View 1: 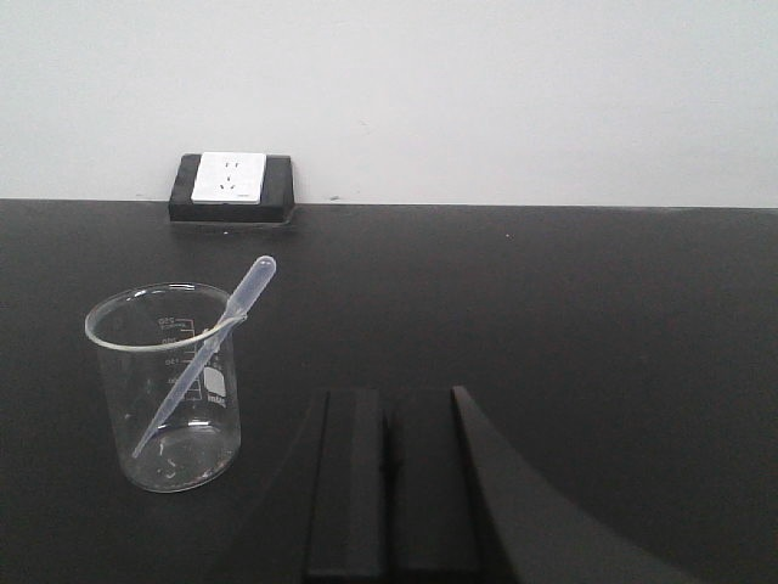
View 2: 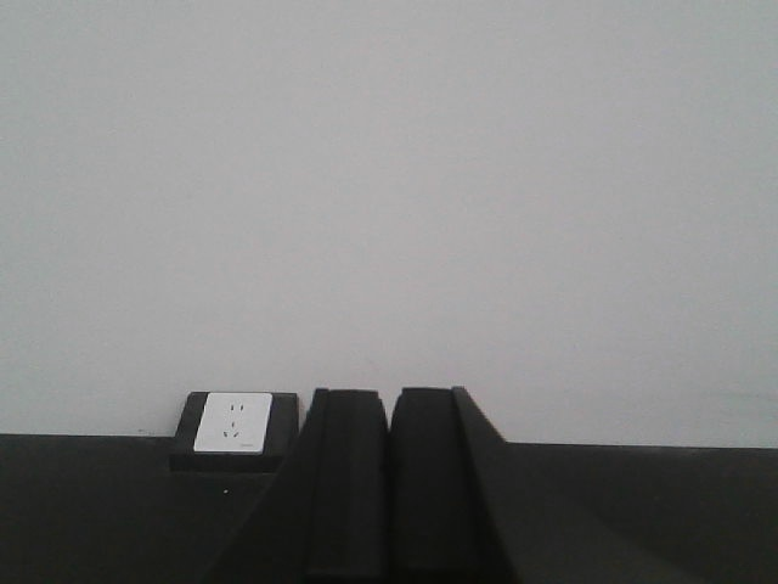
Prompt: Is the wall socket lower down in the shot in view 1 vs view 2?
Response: no

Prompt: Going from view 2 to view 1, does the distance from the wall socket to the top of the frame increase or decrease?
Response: decrease

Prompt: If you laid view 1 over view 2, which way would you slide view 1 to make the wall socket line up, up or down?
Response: down

